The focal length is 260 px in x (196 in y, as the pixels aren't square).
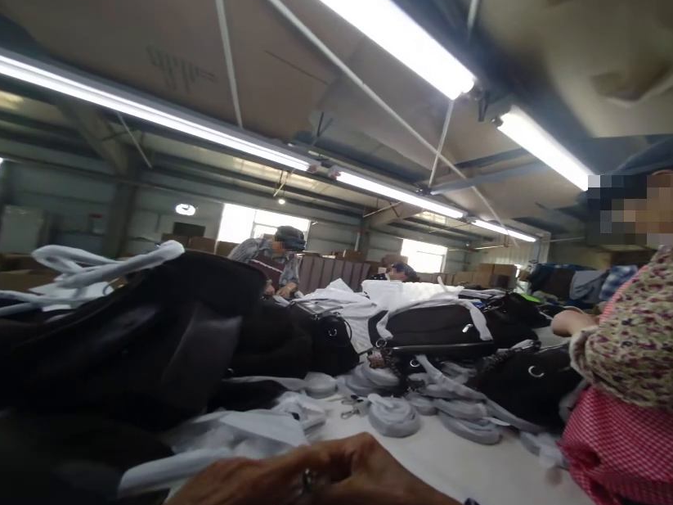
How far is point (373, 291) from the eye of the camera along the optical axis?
3.590ft

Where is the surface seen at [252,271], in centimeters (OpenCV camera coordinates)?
(-17.7, 5.7, 57.2)

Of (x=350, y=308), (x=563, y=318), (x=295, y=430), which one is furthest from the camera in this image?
(x=350, y=308)

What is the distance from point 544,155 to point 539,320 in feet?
2.589

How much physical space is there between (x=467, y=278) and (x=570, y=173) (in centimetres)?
597.3

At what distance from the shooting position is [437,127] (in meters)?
0.989

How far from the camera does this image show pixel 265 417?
1.221 feet

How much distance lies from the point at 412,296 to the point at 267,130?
3.839ft

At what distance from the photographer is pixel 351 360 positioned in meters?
0.653

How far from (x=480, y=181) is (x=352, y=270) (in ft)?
12.589

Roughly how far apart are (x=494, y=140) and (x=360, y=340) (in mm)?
1159

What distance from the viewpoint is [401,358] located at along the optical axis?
1.972ft

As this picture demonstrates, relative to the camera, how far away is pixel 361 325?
0.876 metres

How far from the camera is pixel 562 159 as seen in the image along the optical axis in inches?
33.89

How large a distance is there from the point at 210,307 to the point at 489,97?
3.210ft

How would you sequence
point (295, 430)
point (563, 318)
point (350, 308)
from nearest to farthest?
1. point (295, 430)
2. point (563, 318)
3. point (350, 308)

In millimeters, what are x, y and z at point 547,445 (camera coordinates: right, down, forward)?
(382, 464, 389)

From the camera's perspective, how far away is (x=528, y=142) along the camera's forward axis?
809mm

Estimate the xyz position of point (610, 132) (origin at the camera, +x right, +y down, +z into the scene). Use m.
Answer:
(0.848, -0.495, 0.733)

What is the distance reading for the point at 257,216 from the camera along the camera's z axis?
21.543 ft

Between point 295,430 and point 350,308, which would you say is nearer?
point 295,430
